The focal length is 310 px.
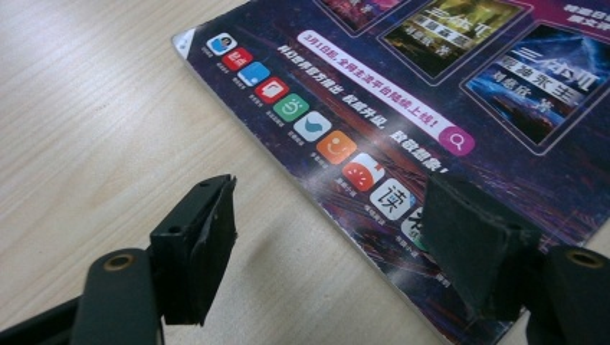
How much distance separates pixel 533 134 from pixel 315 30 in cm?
11.5

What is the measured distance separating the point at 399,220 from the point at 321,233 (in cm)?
2.9

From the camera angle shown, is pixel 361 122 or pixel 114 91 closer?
pixel 361 122

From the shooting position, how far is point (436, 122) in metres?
0.134

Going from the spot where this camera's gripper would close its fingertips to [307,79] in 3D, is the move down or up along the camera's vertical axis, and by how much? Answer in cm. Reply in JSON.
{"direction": "up", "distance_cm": 5.3}

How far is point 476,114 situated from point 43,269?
0.193m

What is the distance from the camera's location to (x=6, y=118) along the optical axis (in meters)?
0.176

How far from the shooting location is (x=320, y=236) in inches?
4.69

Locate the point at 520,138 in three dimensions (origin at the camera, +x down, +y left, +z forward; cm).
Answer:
(-1.4, -8.7, 12.6)

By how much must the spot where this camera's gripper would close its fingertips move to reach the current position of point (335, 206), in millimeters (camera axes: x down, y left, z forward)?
(6, -2, 9)

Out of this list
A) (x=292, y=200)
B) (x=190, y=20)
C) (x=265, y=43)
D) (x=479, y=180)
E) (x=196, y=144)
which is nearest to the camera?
(x=479, y=180)

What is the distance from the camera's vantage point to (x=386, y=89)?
14.5 centimetres

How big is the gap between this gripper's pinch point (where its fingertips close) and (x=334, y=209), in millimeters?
11

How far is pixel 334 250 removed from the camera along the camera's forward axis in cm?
11.6

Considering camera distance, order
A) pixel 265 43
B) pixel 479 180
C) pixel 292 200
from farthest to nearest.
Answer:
1. pixel 265 43
2. pixel 292 200
3. pixel 479 180

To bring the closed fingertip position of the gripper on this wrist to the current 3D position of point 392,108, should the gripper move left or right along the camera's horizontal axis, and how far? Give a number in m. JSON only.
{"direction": "right", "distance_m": 0.029}

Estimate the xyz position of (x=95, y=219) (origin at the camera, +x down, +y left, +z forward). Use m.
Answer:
(0.021, 0.092, 0.137)

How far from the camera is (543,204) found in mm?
103

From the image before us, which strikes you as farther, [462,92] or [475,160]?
[462,92]

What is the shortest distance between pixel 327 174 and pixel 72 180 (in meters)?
0.122

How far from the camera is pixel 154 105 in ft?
0.543

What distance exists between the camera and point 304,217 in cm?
12.3

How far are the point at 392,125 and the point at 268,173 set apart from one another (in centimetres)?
5.8

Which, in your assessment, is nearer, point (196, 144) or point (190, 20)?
point (196, 144)

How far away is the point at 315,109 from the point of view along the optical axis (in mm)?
145

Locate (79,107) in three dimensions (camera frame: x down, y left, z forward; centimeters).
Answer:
(-3.7, 12.6, 17.3)

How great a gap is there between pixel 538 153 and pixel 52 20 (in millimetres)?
306
